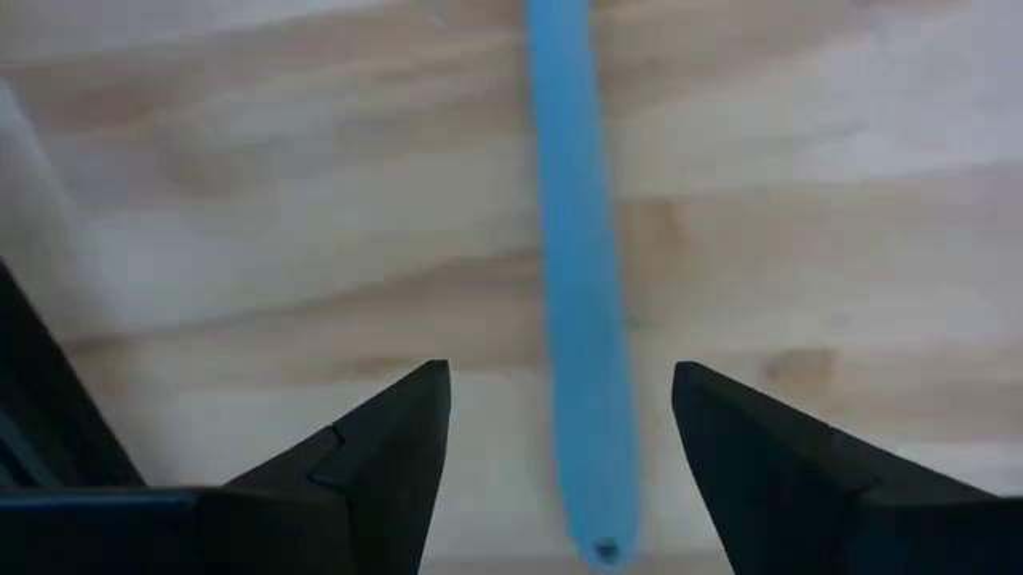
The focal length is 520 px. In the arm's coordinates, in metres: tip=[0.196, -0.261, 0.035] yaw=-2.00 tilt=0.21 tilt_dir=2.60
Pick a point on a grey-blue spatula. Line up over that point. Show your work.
Grey-blue spatula: pixel (579, 288)
Where the gripper would land: (558, 313)
Error right in the image ≈ 0.004 m
Error up in the image ≈ 0.007 m
Image right, in the arm's axes = (cos(yaw), sin(yaw)) = (cos(-2.00), sin(-2.00)) = (-0.416, -0.909)
Image up, in the arm's axes = (-sin(yaw), cos(yaw)) = (0.909, -0.416)
Move = error right × image right + error up × image up = 0.004 × (-0.416, -0.909) + 0.007 × (0.909, -0.416) = (0.005, -0.007) m
Target = tip + move = (0.196, -0.261) + (0.005, -0.007) = (0.201, -0.268) m
Length of the move = √(0.005² + (-0.007)²) = 0.009 m
Already lined up (within 0.02 m)? 0.009 < 0.02, so yes
